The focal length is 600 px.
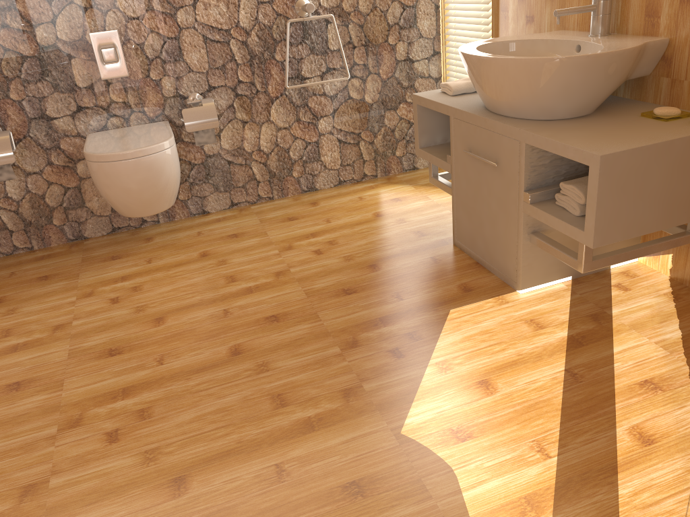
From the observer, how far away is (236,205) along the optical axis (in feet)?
10.2

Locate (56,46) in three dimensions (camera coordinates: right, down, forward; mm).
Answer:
(-1244, -915, 2581)

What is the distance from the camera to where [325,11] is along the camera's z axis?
2.89m

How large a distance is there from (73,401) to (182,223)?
4.55 ft

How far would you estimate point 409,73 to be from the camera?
10.3 ft

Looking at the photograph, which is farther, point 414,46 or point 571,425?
point 414,46

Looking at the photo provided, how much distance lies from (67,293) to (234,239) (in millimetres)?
741

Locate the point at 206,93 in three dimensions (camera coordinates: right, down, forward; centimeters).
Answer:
(-66, -79, 286)

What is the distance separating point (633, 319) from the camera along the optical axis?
6.09ft

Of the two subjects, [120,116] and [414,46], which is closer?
[120,116]

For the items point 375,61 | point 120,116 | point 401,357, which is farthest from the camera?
point 375,61

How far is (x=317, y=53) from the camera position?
296 centimetres

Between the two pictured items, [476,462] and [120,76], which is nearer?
[476,462]

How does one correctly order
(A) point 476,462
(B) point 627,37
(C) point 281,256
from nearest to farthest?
1. (A) point 476,462
2. (B) point 627,37
3. (C) point 281,256

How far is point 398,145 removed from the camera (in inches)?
129

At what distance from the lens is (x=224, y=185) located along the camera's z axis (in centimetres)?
305

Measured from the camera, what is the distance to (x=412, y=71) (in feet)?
10.3

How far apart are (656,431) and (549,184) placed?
823 mm

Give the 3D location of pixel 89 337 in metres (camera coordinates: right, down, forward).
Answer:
(-0.90, 0.28, 2.09)

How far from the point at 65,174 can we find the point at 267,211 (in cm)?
96

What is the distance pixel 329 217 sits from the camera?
2887 millimetres

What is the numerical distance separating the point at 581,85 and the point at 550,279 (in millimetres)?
660

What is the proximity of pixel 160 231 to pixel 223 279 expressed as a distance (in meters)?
0.73
